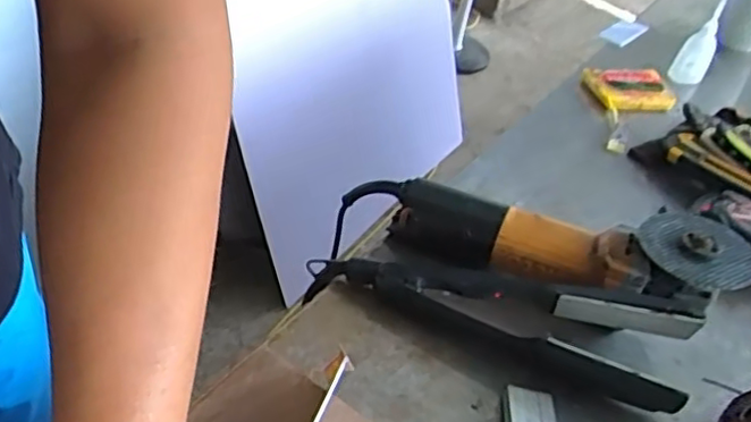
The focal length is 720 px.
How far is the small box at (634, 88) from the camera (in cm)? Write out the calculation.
Edge pixels: (586, 90), (673, 92)
Physical span ≈ 10.8 cm
Apparent span = √((673 - 586)² + (92 - 90)²) = 87 px
Distance = focal length × physical span / apparent span = 720 × 10.8 / 87 = 89.4 cm
